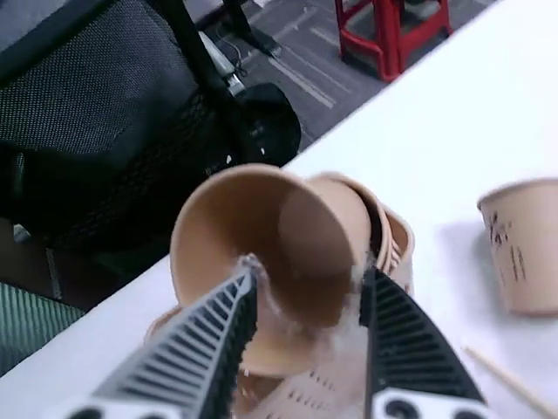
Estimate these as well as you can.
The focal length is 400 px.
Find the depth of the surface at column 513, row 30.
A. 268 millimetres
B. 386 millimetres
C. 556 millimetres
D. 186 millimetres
B
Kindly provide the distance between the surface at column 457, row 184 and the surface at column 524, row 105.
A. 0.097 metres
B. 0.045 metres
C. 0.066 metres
A
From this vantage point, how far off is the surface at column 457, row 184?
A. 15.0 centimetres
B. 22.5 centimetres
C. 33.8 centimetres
C
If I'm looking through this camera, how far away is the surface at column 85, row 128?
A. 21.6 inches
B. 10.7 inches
A
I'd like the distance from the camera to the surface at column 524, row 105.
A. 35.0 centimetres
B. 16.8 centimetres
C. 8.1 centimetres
A
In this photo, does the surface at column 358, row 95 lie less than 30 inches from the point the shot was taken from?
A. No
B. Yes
A
